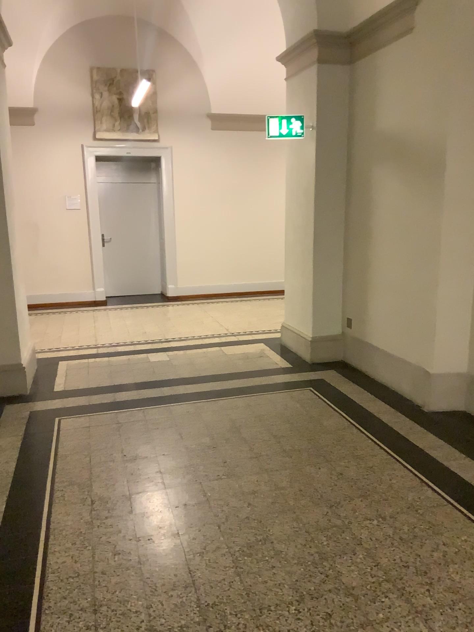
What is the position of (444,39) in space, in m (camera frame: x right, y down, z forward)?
(1.42, -1.84, 3.58)

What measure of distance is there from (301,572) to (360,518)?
508 millimetres

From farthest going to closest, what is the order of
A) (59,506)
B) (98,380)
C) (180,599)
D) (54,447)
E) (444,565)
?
(98,380) → (54,447) → (59,506) → (444,565) → (180,599)

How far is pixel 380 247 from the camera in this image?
4500 millimetres

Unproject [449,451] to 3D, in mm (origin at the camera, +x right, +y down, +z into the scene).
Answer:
(1315, 880, 3238)

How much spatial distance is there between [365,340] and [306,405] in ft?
3.57

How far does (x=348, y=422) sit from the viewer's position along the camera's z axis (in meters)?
3.78

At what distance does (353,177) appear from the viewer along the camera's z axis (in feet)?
16.0

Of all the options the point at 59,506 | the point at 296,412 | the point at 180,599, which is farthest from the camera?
the point at 296,412

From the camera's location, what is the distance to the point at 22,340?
4457 mm

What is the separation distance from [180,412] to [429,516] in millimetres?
1970

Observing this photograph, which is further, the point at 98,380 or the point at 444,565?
the point at 98,380

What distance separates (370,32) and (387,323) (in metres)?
2.49

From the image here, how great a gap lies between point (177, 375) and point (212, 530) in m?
2.37

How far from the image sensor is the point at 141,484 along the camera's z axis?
2.97 m

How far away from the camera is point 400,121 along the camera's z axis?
4098 millimetres

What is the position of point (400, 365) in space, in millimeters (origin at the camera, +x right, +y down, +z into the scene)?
(1350, 464, 4324)

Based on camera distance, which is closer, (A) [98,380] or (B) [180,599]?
(B) [180,599]

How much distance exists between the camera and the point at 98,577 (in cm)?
223

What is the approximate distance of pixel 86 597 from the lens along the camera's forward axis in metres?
2.12

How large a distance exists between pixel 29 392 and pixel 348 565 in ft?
10.1

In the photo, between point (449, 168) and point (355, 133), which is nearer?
point (449, 168)

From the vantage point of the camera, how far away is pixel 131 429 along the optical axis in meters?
3.68
